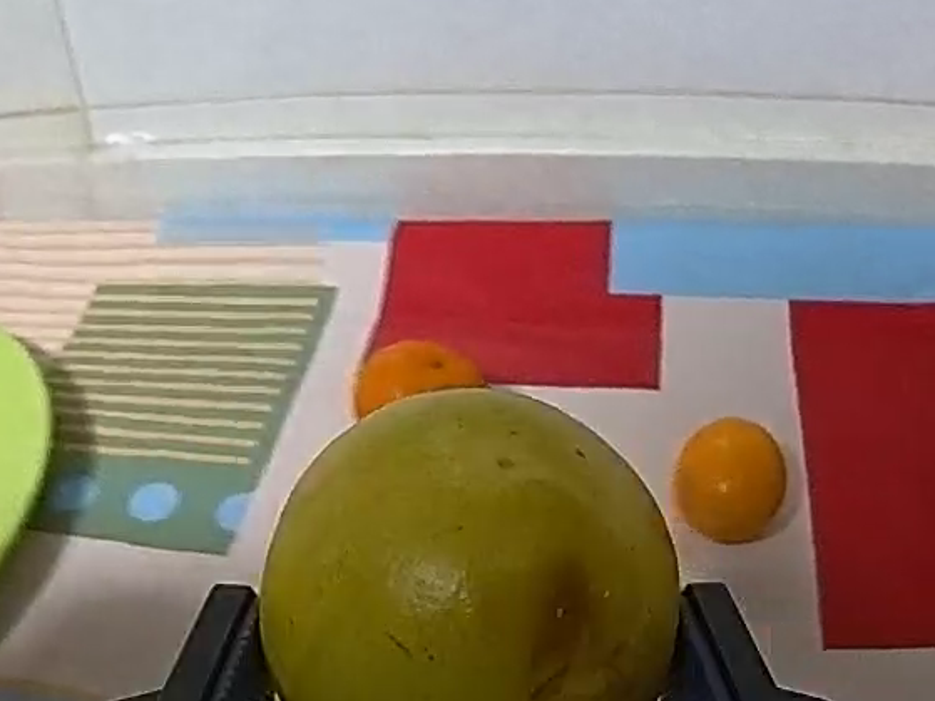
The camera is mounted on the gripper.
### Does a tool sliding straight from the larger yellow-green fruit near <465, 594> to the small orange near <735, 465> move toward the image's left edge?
no

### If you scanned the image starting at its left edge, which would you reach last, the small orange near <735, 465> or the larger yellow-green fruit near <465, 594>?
the small orange

